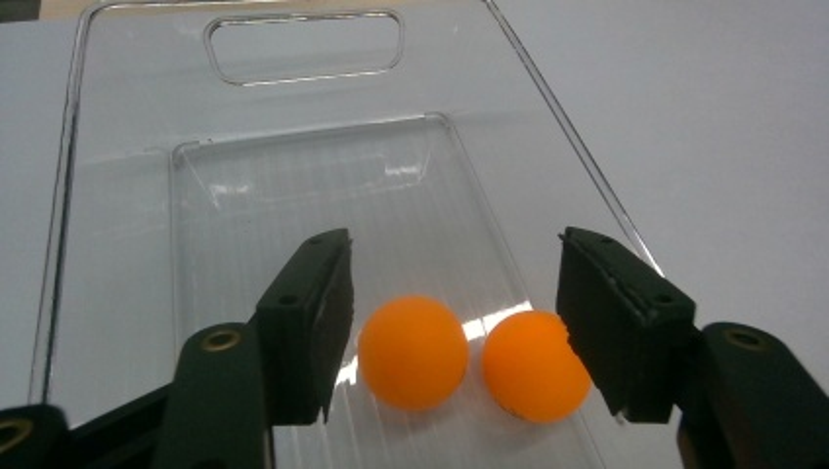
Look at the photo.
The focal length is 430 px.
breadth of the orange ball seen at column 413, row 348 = 4.1 cm.
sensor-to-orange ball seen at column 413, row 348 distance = 15.2 cm.
